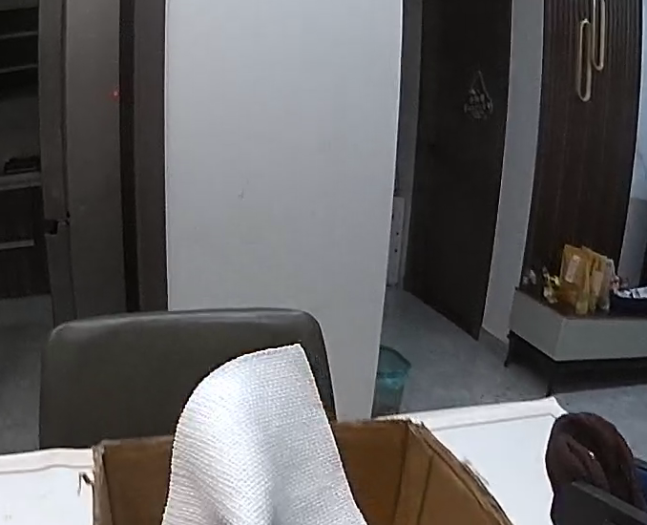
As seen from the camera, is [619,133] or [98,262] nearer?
[98,262]

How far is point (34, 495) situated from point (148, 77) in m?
1.033

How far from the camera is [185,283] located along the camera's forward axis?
4.708 ft

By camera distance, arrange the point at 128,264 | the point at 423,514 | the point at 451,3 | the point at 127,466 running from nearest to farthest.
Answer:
the point at 127,466 → the point at 423,514 → the point at 128,264 → the point at 451,3

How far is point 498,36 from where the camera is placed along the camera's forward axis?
2.810m

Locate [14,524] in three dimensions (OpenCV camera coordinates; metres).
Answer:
(-0.290, 0.237, 0.456)

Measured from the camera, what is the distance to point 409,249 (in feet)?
12.522

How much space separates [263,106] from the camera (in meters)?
1.386

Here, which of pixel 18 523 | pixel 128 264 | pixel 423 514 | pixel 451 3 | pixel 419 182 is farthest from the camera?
pixel 419 182

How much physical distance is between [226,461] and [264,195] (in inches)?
52.72

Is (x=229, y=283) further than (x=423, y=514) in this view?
Yes

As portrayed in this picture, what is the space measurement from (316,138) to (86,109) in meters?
0.597

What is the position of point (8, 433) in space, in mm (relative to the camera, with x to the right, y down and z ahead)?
(-1130, 576, 1821)

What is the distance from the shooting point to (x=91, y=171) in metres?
1.460

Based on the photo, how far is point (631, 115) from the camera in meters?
2.661

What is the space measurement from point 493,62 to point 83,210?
2274 millimetres

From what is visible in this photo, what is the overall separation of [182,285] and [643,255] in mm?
2539

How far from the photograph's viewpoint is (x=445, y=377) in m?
2.574

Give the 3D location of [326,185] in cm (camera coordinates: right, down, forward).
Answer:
(1.1, -19.6, 148.7)

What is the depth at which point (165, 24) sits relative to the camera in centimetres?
126.4

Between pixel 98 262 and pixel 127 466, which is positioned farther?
pixel 98 262

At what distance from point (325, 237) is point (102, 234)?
1.927 feet

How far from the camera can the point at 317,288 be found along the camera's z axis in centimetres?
155.0
